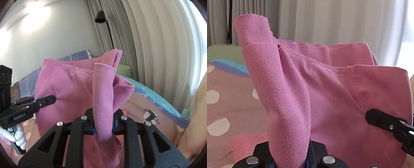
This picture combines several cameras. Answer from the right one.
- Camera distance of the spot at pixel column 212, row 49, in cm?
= 83.0
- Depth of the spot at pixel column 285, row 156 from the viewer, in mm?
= 79
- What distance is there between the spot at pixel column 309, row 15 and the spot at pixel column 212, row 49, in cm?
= 64.5
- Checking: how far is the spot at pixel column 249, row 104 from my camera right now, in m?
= 0.454
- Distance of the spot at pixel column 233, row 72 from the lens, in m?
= 0.611
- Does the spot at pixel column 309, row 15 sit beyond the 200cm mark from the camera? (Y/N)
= N
